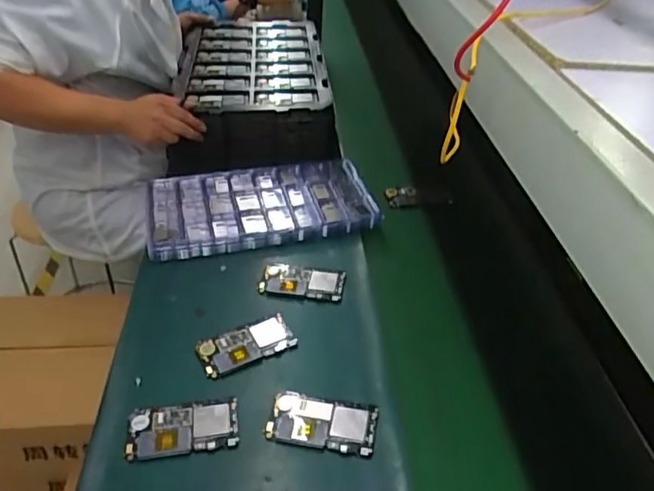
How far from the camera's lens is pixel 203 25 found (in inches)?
38.97

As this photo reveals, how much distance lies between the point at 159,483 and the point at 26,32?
1.978 feet

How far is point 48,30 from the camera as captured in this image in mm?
741

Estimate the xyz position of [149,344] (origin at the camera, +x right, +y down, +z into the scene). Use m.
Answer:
(-0.226, 0.127, 0.709)

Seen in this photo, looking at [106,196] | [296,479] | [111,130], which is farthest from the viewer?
[106,196]

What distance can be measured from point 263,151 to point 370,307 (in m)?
0.351

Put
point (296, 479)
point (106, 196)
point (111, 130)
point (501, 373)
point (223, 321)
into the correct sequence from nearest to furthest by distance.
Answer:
point (296, 479)
point (501, 373)
point (223, 321)
point (111, 130)
point (106, 196)

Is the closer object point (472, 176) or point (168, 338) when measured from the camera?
point (168, 338)

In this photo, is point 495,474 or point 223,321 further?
point 223,321

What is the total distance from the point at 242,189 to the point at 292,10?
441 millimetres

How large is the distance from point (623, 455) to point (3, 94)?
0.904m

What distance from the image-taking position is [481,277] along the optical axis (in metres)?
0.771

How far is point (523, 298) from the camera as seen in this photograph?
28.01 inches

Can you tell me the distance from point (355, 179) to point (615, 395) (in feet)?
1.585

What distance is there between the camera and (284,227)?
0.848m

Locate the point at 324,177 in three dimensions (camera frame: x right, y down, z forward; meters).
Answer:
(-0.004, -0.111, 0.901)

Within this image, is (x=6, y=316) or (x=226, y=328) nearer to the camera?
(x=226, y=328)

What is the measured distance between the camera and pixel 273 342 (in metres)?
0.709

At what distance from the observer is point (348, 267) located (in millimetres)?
809

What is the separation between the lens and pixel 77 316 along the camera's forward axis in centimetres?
109.7

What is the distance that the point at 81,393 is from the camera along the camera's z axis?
3.325 ft

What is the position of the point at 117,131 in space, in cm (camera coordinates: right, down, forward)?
(-32.7, -17.7, 86.8)

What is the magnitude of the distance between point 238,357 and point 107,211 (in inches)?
19.25
